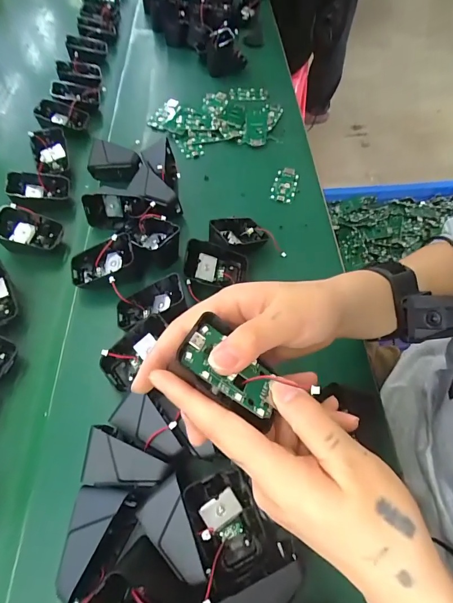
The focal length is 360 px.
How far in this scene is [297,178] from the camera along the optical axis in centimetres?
49.2

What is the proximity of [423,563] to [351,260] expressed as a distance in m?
0.670

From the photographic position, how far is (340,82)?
5.441 ft

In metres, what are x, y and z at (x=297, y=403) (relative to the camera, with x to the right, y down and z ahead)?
(0.039, 0.055, 0.195)

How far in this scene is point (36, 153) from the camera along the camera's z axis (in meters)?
0.483

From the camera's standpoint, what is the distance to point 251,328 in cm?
20.4

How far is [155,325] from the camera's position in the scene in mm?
326

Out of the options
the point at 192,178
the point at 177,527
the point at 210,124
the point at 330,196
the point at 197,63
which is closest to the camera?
the point at 177,527

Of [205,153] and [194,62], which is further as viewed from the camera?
[194,62]

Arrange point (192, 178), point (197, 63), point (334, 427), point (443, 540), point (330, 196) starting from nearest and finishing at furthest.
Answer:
point (334, 427)
point (443, 540)
point (192, 178)
point (197, 63)
point (330, 196)

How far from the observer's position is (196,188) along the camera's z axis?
487 millimetres

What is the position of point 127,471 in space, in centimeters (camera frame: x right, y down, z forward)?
(-7.1, 12.3, 25.9)

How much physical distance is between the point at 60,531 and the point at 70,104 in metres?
0.550

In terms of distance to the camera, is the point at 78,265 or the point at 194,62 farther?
the point at 194,62

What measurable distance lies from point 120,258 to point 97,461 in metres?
0.196

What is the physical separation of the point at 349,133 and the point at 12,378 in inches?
75.80

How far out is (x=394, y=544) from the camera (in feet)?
0.546

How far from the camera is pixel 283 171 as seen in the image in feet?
1.627

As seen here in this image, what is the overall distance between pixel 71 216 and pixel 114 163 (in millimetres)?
88

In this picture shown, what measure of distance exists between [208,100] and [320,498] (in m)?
0.580

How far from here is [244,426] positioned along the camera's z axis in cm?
18.5

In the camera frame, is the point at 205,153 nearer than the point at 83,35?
Yes

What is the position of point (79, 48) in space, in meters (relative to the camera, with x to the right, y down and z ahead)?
(-0.261, -0.449, 0.637)
